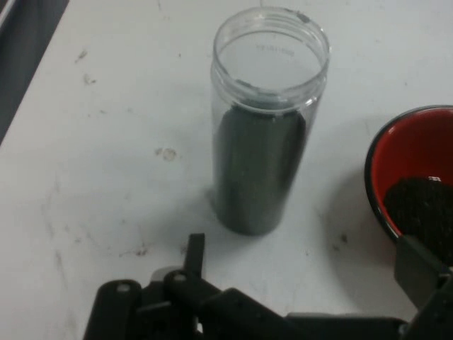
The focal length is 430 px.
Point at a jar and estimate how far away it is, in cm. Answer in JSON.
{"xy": [262, 141], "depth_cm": 24.1}
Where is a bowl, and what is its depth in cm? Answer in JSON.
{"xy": [417, 177], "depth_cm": 37.6}
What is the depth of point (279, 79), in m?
0.22
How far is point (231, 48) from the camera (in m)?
0.22
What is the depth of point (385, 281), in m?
0.34
